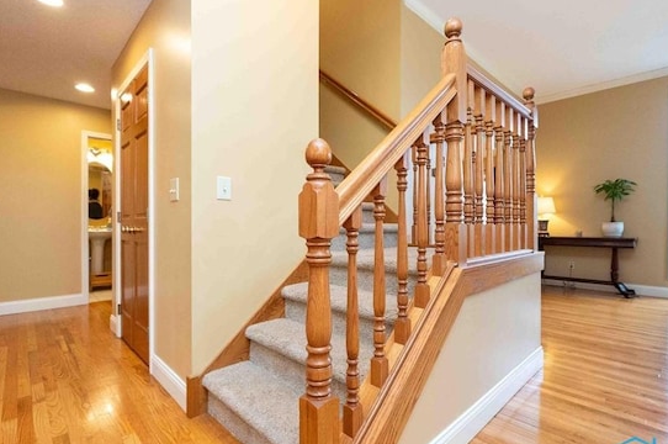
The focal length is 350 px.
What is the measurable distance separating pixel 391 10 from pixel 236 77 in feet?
6.70

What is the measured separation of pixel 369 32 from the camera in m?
3.42

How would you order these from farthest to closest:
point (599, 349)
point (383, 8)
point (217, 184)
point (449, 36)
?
point (383, 8)
point (599, 349)
point (217, 184)
point (449, 36)

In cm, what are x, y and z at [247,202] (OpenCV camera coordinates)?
(-47, -10, 195)

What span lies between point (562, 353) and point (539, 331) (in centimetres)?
45

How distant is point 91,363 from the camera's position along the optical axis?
2.44m

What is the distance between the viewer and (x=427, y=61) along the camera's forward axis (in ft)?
11.2

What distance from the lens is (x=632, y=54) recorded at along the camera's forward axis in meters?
4.03

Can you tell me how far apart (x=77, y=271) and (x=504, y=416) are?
4707mm

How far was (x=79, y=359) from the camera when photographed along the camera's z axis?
2.51 meters

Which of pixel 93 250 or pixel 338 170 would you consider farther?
pixel 93 250

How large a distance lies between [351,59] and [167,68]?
2025mm

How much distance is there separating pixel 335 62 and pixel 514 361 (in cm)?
323

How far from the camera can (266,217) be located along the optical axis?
203cm

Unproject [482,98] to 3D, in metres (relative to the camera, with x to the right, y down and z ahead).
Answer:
(0.71, -0.59, 1.66)

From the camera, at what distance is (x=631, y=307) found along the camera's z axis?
3.74 m

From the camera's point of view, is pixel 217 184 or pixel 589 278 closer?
pixel 217 184

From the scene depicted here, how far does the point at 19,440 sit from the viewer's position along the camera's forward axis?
155 centimetres

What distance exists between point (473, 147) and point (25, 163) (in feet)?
15.4

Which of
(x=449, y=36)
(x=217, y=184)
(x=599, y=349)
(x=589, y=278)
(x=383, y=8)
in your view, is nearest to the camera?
(x=449, y=36)

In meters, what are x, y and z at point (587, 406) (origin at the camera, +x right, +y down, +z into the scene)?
(1.29, 0.94, 1.71)

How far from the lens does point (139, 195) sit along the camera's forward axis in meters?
2.50

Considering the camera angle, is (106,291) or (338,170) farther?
(106,291)
